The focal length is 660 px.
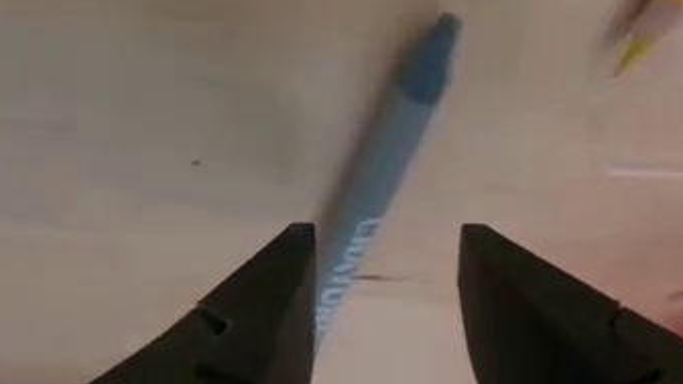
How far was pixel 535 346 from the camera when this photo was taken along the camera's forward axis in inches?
3.11

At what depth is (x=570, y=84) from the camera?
0.111 metres

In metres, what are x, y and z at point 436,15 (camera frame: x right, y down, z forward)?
(0.014, -0.027, 0.100)

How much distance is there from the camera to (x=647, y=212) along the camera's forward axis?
5.19 inches

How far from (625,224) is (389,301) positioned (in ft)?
0.163

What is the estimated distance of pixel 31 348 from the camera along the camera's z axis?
0.437 feet

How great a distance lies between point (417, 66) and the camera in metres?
0.104

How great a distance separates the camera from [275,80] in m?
0.103

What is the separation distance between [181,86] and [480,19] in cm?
4.8

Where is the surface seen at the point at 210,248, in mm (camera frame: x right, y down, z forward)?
(-24, 10, 123)

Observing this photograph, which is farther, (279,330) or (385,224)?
(385,224)

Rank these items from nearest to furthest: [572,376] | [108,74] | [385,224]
[572,376] < [108,74] < [385,224]

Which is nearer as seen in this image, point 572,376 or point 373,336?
point 572,376

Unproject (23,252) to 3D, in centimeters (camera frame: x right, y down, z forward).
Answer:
(-5.7, 1.1, 11.8)

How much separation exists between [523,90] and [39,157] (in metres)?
0.081

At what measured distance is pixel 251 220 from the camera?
0.394ft

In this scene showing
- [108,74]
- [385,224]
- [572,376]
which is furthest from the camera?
[385,224]

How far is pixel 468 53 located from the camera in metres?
0.105

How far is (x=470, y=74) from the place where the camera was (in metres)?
0.107

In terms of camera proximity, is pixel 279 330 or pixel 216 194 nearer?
pixel 279 330

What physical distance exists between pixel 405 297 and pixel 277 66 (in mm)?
60

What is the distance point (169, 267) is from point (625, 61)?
89mm

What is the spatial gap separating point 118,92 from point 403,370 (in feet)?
0.296
